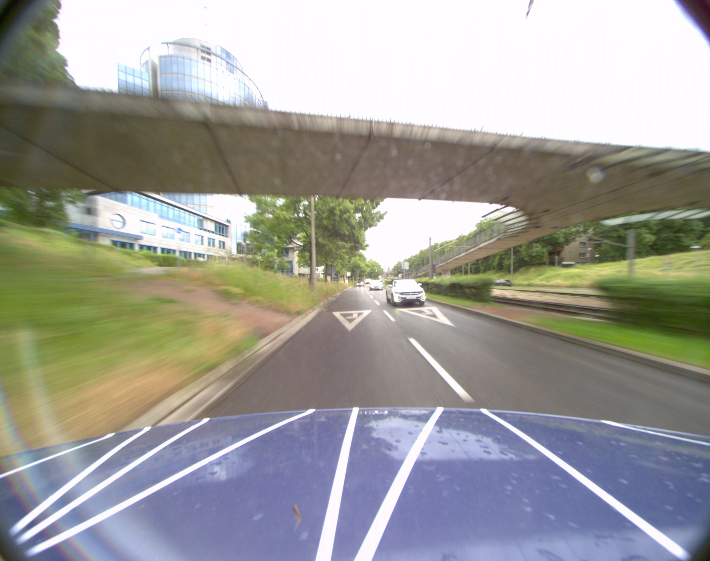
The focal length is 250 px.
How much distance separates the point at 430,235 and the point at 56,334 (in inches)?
916

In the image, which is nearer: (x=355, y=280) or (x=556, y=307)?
(x=556, y=307)

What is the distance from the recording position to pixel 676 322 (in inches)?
210

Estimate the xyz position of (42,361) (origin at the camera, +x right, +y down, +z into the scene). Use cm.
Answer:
(-394, 98, 312)

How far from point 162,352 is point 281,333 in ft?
12.4

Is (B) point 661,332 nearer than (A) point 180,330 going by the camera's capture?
No

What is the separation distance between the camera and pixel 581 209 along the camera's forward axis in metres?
14.0

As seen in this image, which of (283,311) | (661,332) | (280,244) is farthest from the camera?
(280,244)

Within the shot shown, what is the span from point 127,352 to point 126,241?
4130 cm

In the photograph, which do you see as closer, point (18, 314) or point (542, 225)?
point (18, 314)

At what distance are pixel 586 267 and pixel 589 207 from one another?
43.2m

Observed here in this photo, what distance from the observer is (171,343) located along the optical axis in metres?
4.07

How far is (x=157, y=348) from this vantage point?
12.3 ft

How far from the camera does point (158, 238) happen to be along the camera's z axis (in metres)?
38.9

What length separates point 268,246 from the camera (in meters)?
16.1

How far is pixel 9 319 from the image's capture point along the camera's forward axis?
3566 millimetres

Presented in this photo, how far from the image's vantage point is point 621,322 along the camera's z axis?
6731 mm

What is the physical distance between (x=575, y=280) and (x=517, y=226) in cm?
2975

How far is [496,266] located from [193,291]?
77.3 m

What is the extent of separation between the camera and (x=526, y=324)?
732cm

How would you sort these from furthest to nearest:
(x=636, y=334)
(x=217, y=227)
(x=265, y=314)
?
(x=217, y=227)
(x=265, y=314)
(x=636, y=334)

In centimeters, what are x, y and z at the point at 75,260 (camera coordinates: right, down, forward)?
(-1098, -88, 975)

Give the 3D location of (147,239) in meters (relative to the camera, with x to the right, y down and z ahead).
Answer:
(-31.07, -6.46, 37.13)
